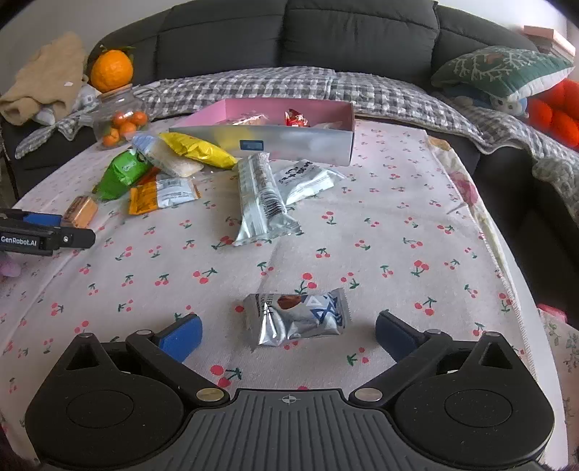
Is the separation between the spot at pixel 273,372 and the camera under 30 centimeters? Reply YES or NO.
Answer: YES
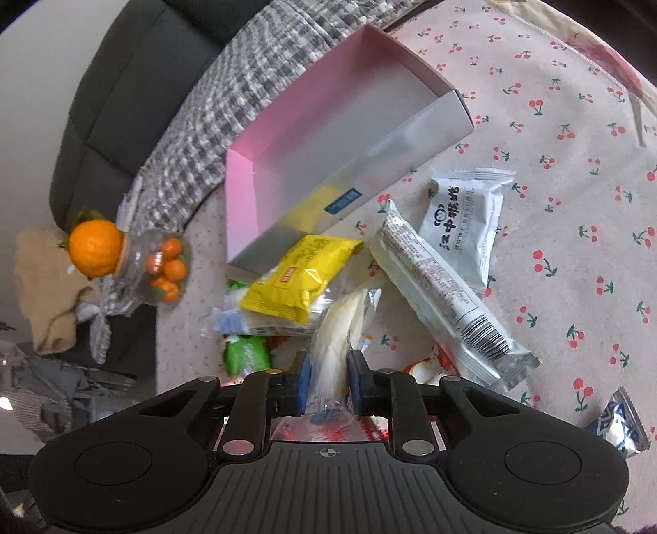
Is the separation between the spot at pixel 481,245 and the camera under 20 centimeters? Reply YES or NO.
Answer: YES
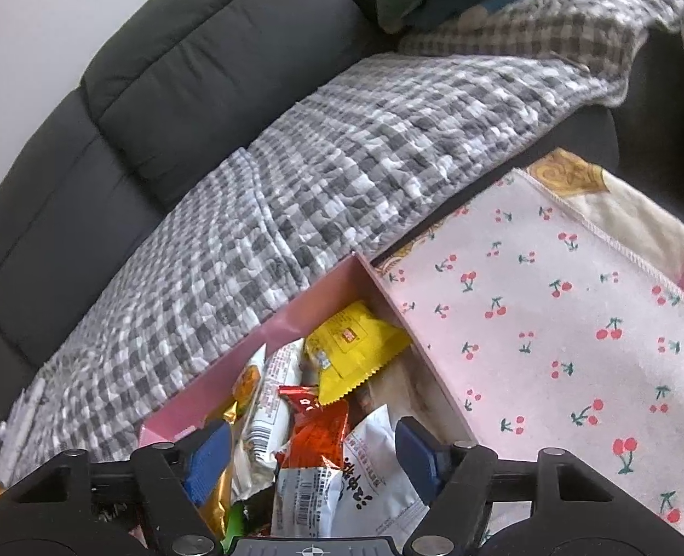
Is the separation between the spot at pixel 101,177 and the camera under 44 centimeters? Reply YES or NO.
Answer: NO
